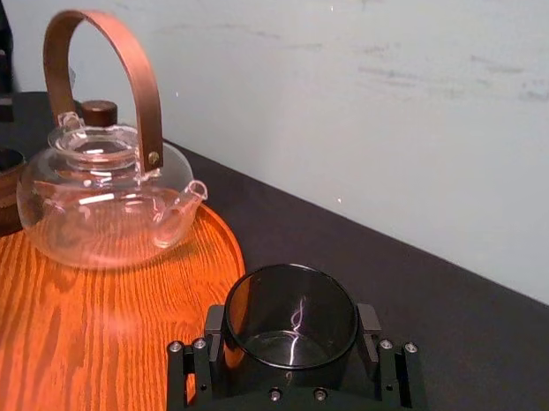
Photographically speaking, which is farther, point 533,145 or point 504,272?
point 504,272

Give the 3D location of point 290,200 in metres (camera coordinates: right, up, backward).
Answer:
(0.020, 0.006, -0.427)

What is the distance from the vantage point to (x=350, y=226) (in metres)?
0.386

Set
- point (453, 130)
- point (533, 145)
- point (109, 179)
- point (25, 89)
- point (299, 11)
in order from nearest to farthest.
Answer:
point (109, 179) → point (533, 145) → point (453, 130) → point (299, 11) → point (25, 89)

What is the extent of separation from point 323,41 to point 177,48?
0.237 metres

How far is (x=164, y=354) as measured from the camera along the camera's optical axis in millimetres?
219

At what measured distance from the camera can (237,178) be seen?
47.1cm

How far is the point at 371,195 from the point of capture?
38.7 centimetres

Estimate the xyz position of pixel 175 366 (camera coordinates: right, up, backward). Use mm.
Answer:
(-42, -68, -146)

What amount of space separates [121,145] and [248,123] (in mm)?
219

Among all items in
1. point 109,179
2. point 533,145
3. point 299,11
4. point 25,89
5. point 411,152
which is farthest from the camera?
point 25,89

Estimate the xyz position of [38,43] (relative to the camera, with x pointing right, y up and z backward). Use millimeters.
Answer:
(-505, 347, -751)

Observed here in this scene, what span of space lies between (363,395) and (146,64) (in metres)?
0.253

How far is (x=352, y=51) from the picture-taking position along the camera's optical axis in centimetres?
34.9

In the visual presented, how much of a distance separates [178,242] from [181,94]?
1.016 feet

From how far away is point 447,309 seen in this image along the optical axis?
0.936ft

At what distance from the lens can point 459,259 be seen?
0.349 meters

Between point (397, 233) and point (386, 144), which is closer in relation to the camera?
point (386, 144)

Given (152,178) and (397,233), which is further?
(397,233)

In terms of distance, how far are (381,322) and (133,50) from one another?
26.2 centimetres

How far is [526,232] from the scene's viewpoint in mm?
306

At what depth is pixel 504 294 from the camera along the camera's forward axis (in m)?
0.308

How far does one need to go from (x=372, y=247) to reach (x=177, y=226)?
0.195 metres
